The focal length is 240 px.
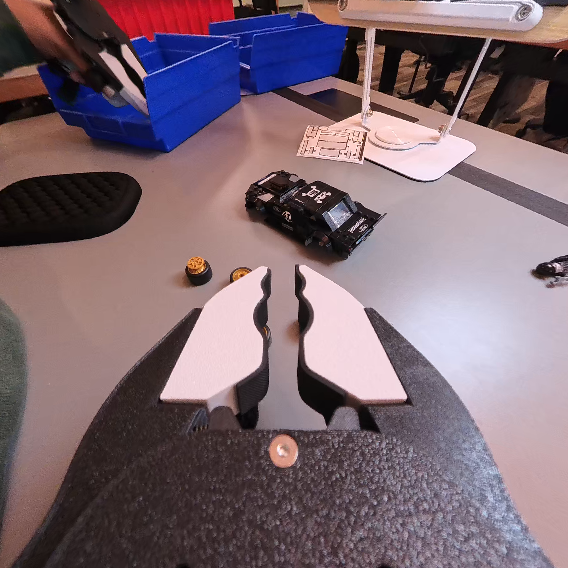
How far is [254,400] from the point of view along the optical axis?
2.90 inches

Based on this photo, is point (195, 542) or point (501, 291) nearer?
point (195, 542)

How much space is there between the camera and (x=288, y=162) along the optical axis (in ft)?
1.25

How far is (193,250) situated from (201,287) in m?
0.06

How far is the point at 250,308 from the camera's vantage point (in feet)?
0.31

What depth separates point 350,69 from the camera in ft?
6.79

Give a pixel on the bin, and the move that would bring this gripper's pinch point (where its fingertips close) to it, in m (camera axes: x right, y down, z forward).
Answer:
(190,92), offset (-0.156, -0.313, 0.255)

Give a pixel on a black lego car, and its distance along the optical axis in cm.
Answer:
[310,212], 24.9 cm

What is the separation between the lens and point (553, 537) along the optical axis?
13.1cm

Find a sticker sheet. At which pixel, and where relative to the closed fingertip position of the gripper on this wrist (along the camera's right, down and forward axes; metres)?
(333, 144), offset (0.081, -0.221, 0.247)

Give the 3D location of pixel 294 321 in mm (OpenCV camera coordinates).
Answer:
(9, 33, 213)

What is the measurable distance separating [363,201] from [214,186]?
0.684ft

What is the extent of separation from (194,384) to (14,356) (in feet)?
0.76

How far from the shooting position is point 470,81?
31.1 centimetres

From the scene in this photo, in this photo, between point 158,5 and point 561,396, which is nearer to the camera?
point 561,396

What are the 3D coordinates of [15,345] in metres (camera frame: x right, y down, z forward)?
(-0.223, 0.051, 0.198)

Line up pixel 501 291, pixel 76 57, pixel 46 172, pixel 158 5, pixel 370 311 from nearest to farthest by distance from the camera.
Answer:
pixel 370 311
pixel 501 291
pixel 76 57
pixel 46 172
pixel 158 5

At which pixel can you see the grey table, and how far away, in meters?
(430, 307), 0.218 meters

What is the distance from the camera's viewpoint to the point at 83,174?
33.4 cm

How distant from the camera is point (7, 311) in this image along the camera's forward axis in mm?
222

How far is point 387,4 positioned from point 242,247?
1.057ft
